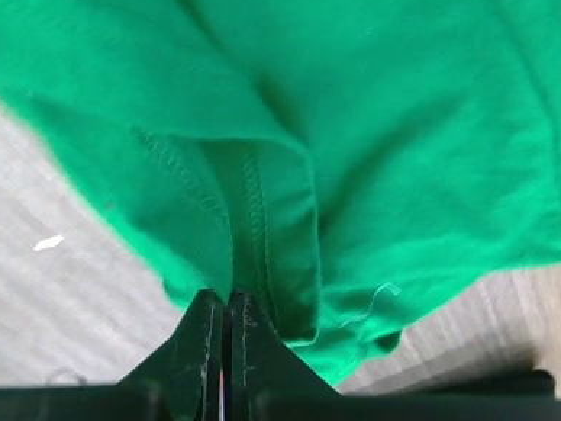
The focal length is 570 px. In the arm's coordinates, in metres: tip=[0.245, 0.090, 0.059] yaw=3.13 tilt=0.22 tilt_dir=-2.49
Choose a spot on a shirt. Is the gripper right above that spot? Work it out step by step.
Shirt: at (355, 61)
Spot straight below the gripper: (219, 245)
Error right in the picture ~ 0.036 m
Error up in the picture ~ 0.051 m
Picture right, in the arm's axes = (cos(yaw), sin(yaw)) = (cos(3.13), sin(3.13)) = (-1.000, 0.012)
Picture up, in the arm's axes = (-sin(yaw), cos(yaw)) = (-0.012, -1.000)
Move = error right * picture right + error up * picture up = 0.036 * (-1.000, 0.012) + 0.051 * (-0.012, -1.000) = (-0.037, -0.051) m
New position = tip + move = (0.245, 0.090) + (-0.037, -0.051) = (0.208, 0.039) m
Length of the move = sqrt((-0.037)**2 + (-0.051)**2) = 0.063 m
Lined up (within 0.02 m)? 0.063 >= 0.02, so no
